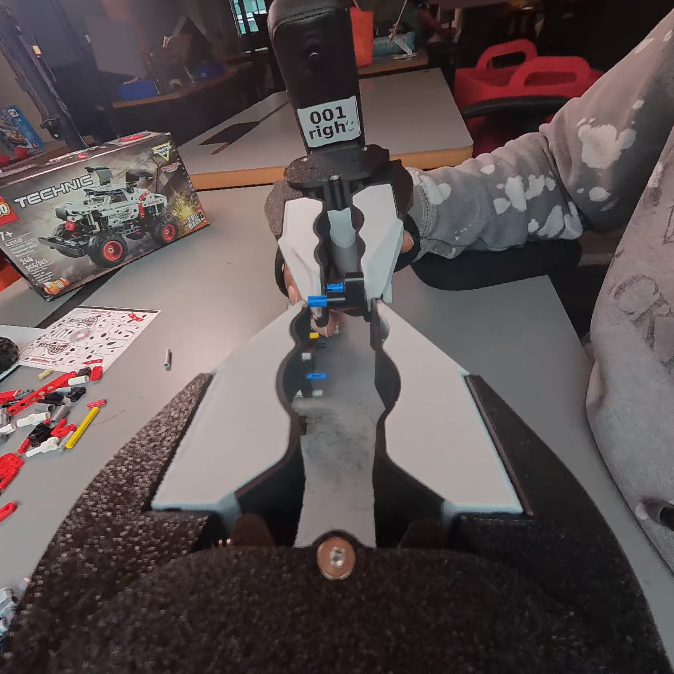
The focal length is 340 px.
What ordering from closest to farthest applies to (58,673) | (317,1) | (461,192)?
1. (58,673)
2. (317,1)
3. (461,192)

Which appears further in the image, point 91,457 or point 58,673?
point 91,457

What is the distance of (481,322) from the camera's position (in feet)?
1.057

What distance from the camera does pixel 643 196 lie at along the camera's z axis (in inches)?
9.69

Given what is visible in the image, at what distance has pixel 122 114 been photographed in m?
2.535

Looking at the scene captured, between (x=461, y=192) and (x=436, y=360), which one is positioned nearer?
(x=436, y=360)

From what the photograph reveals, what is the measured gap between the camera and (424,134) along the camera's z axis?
0.710 metres

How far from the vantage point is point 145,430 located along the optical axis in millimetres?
78

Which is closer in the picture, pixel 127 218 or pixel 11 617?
pixel 11 617

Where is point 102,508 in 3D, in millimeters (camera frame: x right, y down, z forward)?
(-43, 32, 62)

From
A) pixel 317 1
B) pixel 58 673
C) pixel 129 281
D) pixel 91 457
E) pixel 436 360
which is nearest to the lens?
pixel 58 673

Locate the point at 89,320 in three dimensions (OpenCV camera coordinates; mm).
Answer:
(-307, -19, 426)

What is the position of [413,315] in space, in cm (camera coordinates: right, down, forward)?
(7.9, -2.1, 34.5)

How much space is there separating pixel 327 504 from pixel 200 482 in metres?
0.175

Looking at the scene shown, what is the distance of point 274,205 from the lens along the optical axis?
0.219 m

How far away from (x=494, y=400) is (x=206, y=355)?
31.4 centimetres

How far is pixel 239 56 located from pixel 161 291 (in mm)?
4662

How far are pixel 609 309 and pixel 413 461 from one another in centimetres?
26.5

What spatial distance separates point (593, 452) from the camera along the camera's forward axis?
8.62 inches

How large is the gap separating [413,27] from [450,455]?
12.772 feet

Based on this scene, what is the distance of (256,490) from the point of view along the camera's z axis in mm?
66

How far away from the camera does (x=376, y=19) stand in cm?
401.5

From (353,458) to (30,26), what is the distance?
369.6 centimetres
